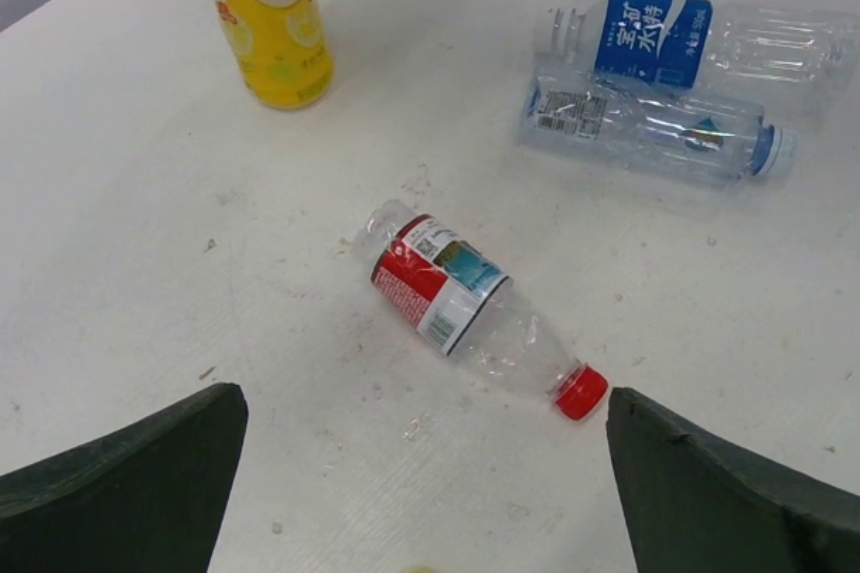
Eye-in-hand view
Suppose the yellow-orange juice bottle at pixel (300, 58) is rotated so it points at the plain bluish bottle at pixel (696, 136). Does it then point right or left in the camera's view?
Right.
With x growing to the right, is centre_x minus the red cap at pixel (583, 391)'s x greater than zero?
No.
After a horizontal flip of this frame, like a selfie preview, where would the plain bluish bottle at pixel (696, 136) appear: left or right?
Left.
After a 90-degree clockwise rotation of the image, is the yellow-orange juice bottle at pixel (300, 58) positioned below or above the white barcode label at pixel (570, 112)?
Above.
